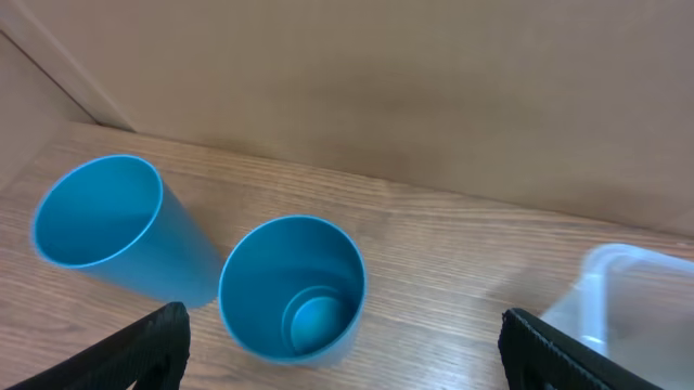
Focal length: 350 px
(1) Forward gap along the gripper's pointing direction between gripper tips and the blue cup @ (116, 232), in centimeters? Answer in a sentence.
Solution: The fingertips would come level with the blue cup @ (116, 232) after a forward move of 19.4 cm.
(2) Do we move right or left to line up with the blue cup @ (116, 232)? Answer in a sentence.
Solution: To bring the tool in line with the blue cup @ (116, 232), nudge it left.
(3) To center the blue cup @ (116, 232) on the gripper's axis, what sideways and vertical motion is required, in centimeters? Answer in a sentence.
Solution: Aligning the claw with the blue cup @ (116, 232) in gripper coordinates takes 20.7 cm to the left and 9.4 cm down.
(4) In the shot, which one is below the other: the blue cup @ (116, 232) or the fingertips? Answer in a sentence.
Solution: In the shot, the fingertips are below the blue cup @ (116, 232).
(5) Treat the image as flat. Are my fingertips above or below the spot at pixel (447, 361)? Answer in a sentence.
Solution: The fingertips appear above the spot at pixel (447, 361) in the image.
